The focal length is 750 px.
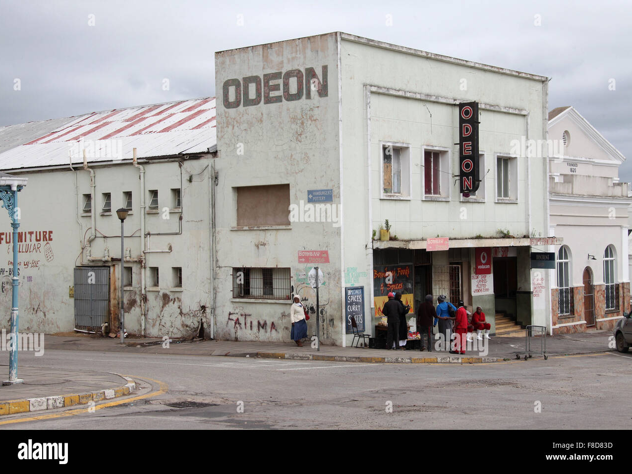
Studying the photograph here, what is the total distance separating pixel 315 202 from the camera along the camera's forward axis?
75.4 feet

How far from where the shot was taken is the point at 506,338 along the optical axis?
91.0 ft

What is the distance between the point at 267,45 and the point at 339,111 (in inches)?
143

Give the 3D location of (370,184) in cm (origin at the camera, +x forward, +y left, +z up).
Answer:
(2327, -169, 162)

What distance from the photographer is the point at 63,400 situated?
1186 centimetres

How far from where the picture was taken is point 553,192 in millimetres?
30744

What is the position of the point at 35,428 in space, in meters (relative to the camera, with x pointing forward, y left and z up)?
(9.57, 3.58, -2.44)

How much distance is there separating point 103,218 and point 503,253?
1531cm

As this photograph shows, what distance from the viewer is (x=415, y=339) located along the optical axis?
22.6 meters

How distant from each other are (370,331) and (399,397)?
10.5 m

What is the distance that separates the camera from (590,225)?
109ft

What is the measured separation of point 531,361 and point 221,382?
9978mm

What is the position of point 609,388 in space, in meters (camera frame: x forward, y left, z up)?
(14.06, -5.49, -2.84)

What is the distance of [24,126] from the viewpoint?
37517 millimetres

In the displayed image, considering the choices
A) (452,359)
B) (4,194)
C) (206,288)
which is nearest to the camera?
(4,194)

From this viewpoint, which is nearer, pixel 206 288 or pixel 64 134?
pixel 206 288

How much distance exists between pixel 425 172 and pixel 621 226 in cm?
1434

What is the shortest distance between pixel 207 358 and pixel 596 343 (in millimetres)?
14176

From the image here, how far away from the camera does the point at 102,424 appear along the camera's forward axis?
985cm

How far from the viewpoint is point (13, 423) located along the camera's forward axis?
10.2 meters
